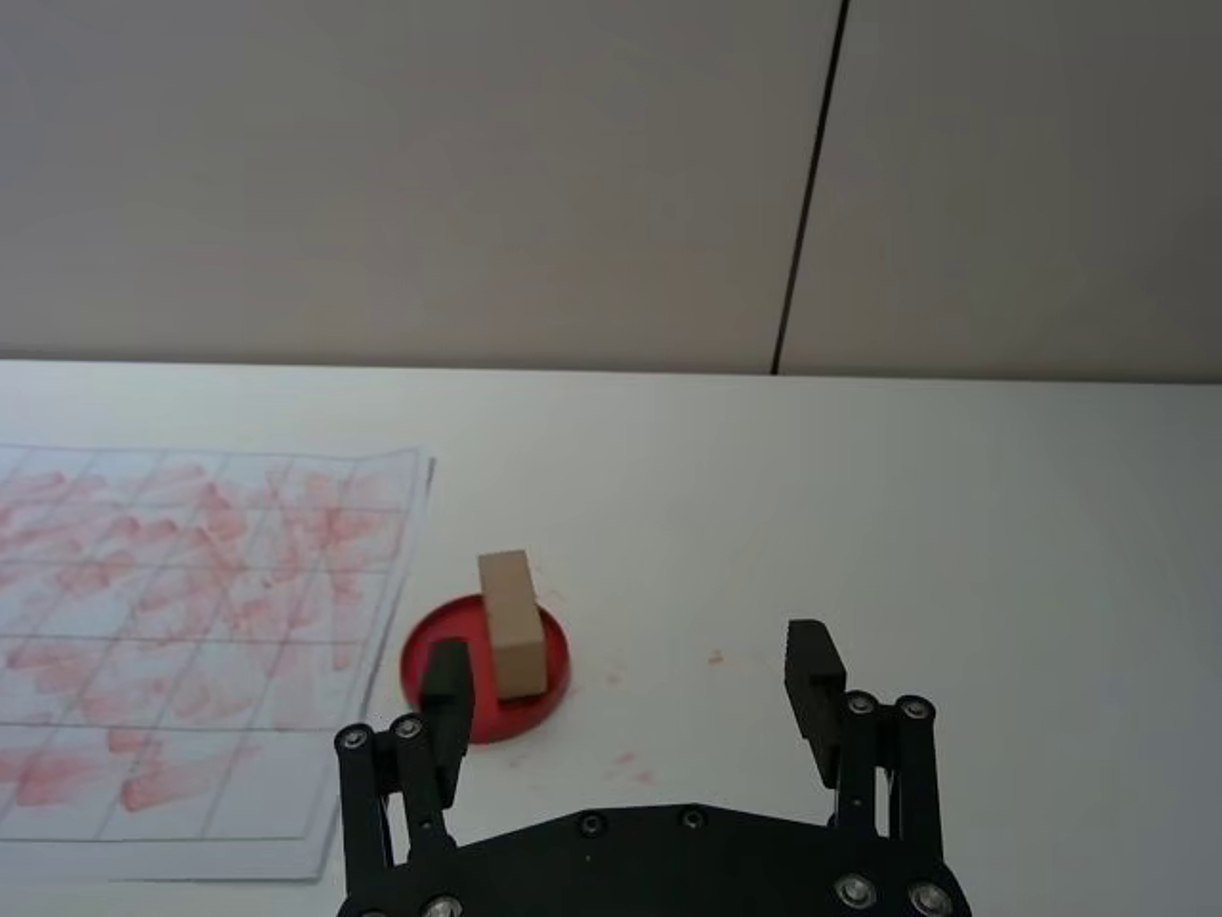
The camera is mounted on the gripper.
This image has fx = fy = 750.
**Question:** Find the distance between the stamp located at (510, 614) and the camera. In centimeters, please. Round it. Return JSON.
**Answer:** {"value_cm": 25}

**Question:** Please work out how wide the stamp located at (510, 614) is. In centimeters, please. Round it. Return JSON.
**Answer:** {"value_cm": 2}

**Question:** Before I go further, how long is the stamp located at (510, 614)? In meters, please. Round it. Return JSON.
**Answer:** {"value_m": 0.05}

